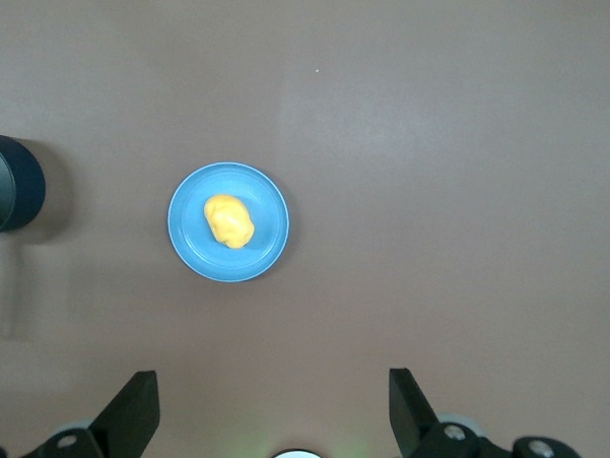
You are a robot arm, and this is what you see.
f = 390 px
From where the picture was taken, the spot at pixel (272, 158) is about 65.2 cm away.
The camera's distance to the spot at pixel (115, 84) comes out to 63.1 cm.
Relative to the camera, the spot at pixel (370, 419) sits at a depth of 72.7 cm.
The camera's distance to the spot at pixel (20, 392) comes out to 70.9 cm.
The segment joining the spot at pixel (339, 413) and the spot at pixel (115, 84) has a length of 69.3 cm.
